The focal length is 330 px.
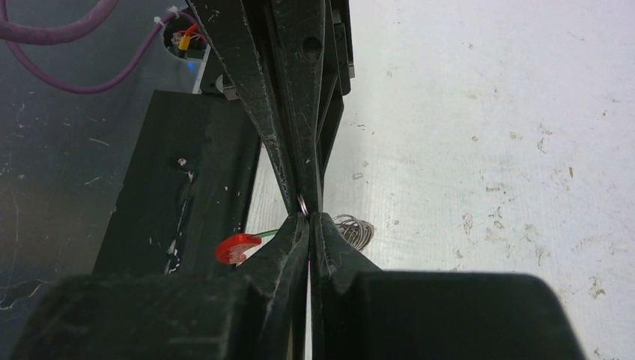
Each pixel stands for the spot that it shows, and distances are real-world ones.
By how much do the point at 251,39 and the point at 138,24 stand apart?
384 mm

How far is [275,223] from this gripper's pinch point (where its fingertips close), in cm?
18.7

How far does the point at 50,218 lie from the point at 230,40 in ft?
1.05

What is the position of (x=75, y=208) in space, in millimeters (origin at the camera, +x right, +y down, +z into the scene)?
(-246, 30, 330)

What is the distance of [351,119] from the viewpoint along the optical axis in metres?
0.38

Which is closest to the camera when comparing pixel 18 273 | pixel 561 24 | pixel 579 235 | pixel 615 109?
pixel 18 273

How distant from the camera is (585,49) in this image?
421mm

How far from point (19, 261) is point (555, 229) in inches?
21.09

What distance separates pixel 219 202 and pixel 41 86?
26.7 cm

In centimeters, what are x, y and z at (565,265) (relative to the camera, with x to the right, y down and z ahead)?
(25.1, 8.6, 32.1)

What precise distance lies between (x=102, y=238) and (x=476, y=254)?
373 mm

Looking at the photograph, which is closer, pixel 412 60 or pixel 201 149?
pixel 201 149

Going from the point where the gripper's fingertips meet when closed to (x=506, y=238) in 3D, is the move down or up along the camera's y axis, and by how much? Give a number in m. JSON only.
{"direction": "down", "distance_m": 0.042}

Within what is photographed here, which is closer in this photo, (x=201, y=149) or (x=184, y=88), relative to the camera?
(x=201, y=149)

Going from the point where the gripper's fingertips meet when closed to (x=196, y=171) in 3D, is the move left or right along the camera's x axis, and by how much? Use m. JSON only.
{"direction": "left", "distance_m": 0.124}

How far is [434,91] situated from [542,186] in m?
0.16

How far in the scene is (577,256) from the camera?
32.4 cm

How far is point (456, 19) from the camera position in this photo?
436 millimetres

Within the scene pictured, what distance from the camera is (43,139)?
1.173 ft

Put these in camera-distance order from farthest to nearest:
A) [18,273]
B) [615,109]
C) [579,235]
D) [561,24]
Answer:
[561,24] > [615,109] > [579,235] > [18,273]

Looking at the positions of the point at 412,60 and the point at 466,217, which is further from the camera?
the point at 412,60

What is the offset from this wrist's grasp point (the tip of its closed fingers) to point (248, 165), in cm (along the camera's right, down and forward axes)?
(-6.8, -3.3, 20.3)

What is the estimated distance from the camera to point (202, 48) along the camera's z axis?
40.4 centimetres

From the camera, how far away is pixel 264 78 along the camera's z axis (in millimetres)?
137

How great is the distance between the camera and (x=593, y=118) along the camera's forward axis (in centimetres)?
38.4

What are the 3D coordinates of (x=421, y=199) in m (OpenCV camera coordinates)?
(0.112, 0.021, 0.343)

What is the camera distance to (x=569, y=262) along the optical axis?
322 mm
